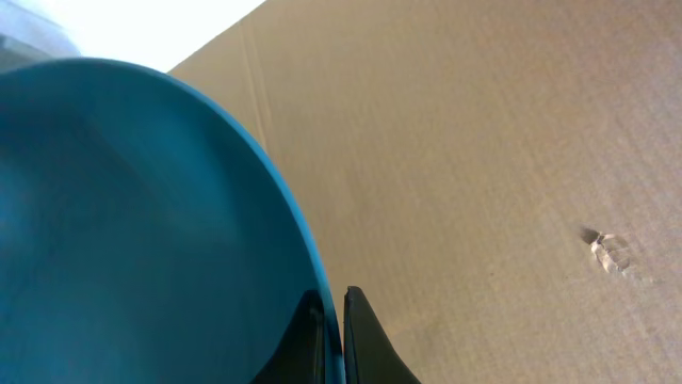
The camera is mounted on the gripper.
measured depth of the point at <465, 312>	20.6 centimeters
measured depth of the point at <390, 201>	23.6 centimeters
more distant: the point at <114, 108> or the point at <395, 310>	The point at <395, 310>
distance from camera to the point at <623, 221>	18.4 centimeters
